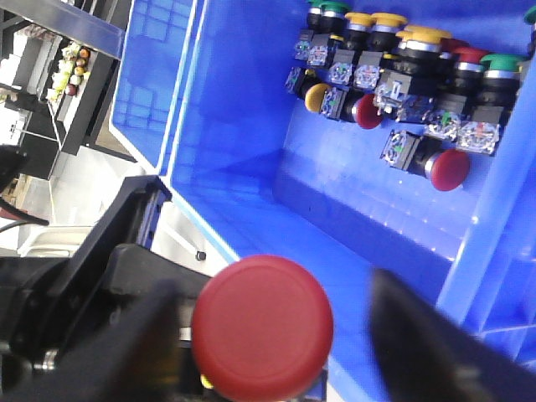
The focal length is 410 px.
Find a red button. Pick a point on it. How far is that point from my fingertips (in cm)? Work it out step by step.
Where the fingertips would meet: pixel (273, 303), depth ≈ 11.7 cm
Red button: pixel (263, 317), depth ≈ 8.7 cm
Ahead = object depth - fingertip depth = 8.7 - 11.7 = -3.0 cm
Right of the fingertips ≈ -0.2 cm
Down from the fingertips ≈ -0.5 cm
Total distance = √(ahead² + right² + down²) = √((-3.0)² + (-0.2)² + (-0.5)²) = 3.0 cm
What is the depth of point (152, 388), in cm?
9.4
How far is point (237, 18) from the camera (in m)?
0.492
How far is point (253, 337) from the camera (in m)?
0.086
